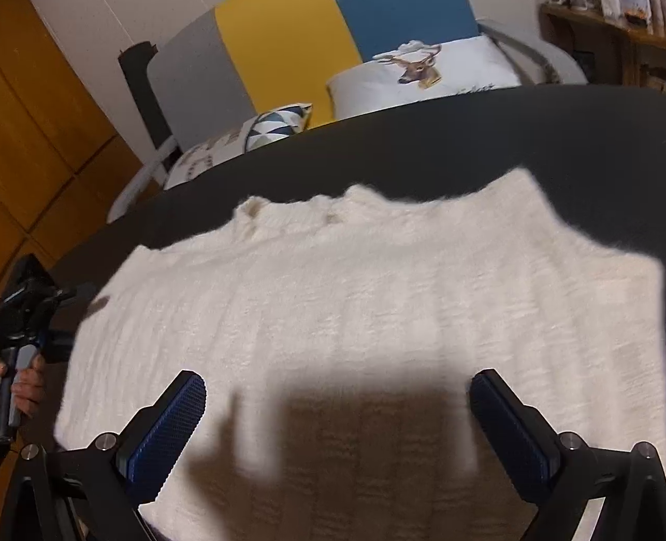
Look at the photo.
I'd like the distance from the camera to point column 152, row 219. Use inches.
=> It's 20.1 inches away.
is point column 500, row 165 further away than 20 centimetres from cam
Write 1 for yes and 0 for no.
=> 1
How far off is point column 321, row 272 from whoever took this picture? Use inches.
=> About 8.1 inches.
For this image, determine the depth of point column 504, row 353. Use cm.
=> Looks like 12.9 centimetres.
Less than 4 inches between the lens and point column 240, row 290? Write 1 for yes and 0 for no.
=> 0
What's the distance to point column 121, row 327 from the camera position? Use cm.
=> Around 23.3 centimetres.
